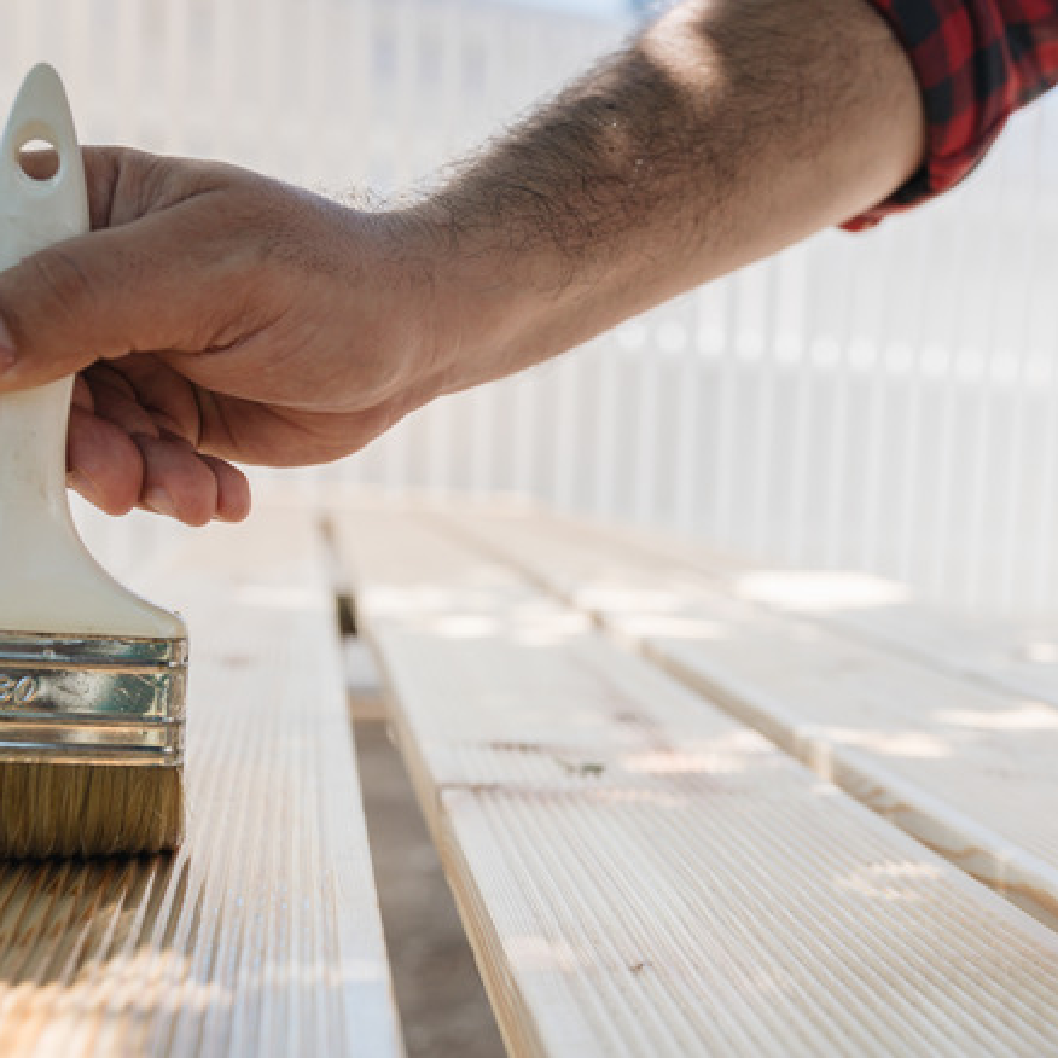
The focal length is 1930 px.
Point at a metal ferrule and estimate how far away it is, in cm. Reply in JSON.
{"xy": [6, 696], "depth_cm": 51.1}
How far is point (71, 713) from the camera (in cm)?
51.6
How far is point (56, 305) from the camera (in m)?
0.507
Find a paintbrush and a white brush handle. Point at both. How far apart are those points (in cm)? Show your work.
Paintbrush: pixel (13, 624), depth ≈ 50.4 cm
White brush handle: pixel (22, 438), depth ≈ 52.2 cm
Difference in the image plane ≈ 5.0 cm
Depth difference = 52.2 - 50.4 = 1.8 cm
Total distance = √(difference in the image plane² + depth difference²) = √(5.0² + 1.8²) = 5.3 cm
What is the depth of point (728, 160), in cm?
73.3
